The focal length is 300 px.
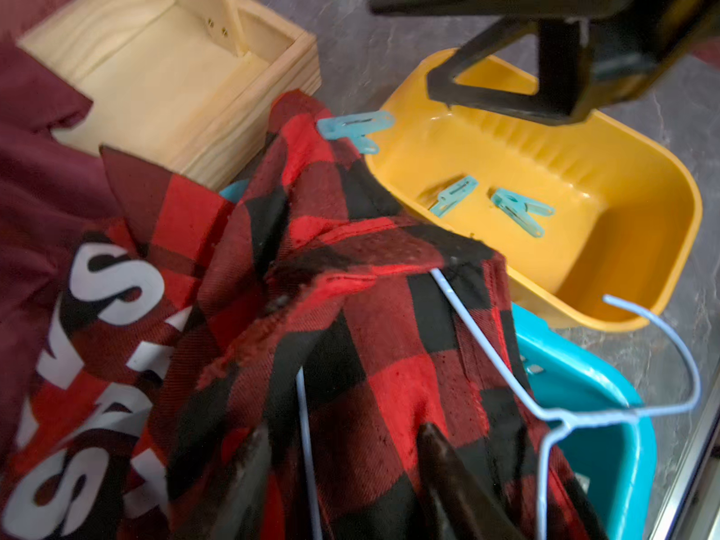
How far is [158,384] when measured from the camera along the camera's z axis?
113 millimetres

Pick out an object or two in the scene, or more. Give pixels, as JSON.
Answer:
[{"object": "wire hanger", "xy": [569, 416]}]

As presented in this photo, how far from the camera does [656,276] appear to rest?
231 mm

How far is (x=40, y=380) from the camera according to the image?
0.106 meters

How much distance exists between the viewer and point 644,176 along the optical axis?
0.269 metres

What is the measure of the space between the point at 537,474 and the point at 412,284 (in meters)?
0.098

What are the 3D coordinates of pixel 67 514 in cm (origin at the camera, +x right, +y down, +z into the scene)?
(-10.2, 8.0, 10.0)

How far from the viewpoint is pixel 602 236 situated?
0.293 metres

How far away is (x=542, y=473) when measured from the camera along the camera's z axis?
14.2 cm

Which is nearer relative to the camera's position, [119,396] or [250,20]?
[119,396]

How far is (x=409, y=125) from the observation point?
12.26 inches

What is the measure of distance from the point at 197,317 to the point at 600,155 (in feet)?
1.122

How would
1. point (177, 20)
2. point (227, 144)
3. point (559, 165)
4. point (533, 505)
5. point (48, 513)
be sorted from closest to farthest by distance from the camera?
point (48, 513)
point (533, 505)
point (227, 144)
point (559, 165)
point (177, 20)

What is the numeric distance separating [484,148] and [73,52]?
0.451 m

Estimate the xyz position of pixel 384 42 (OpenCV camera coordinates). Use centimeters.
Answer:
(2.9, -26.0, 37.0)

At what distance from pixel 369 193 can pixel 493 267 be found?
75 mm

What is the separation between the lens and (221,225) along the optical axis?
0.159 metres

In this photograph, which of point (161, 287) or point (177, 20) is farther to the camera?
point (177, 20)
